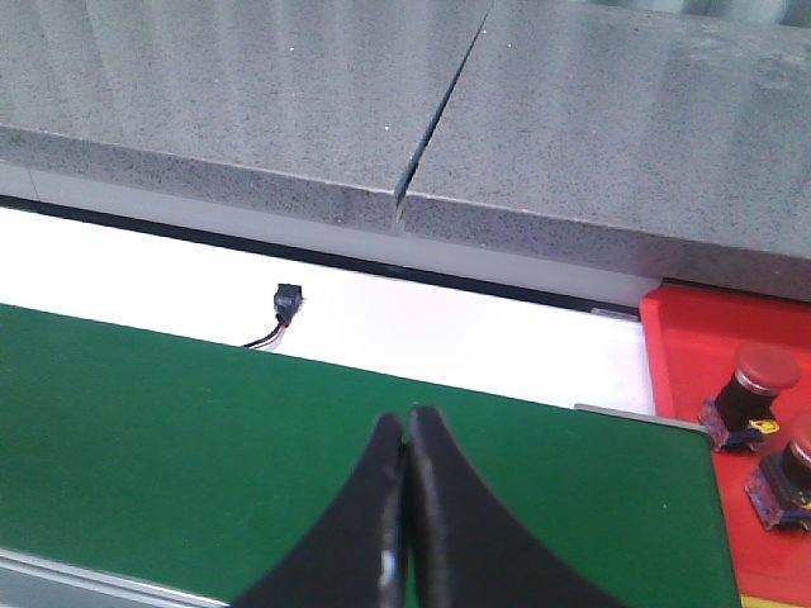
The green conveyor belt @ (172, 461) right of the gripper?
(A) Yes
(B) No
B
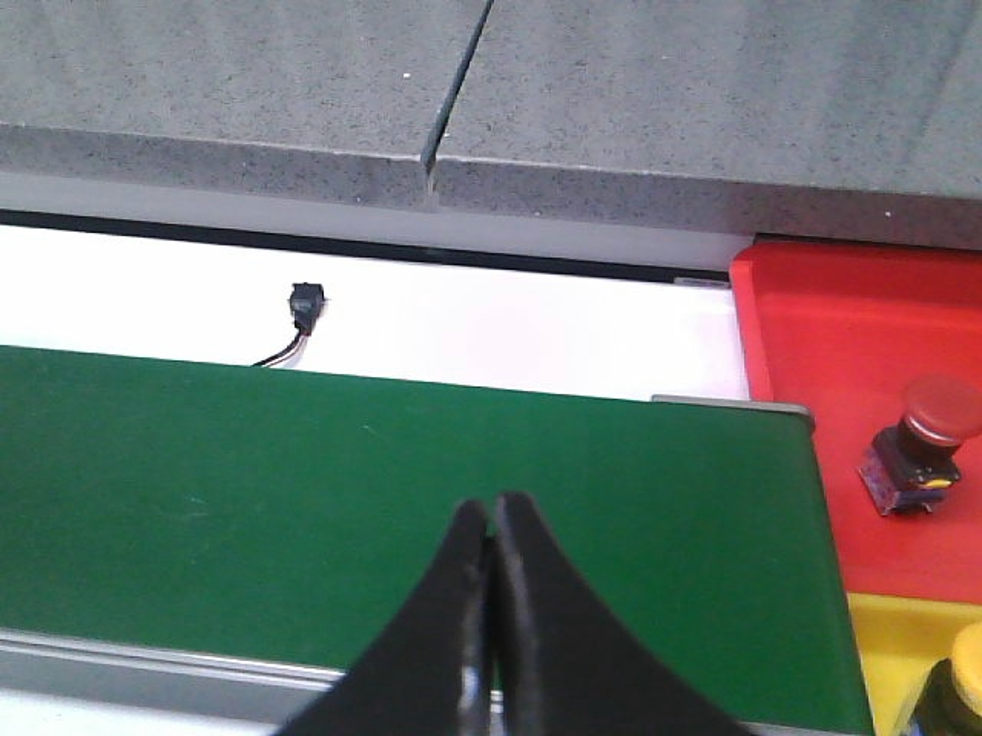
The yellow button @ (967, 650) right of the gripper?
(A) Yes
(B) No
A
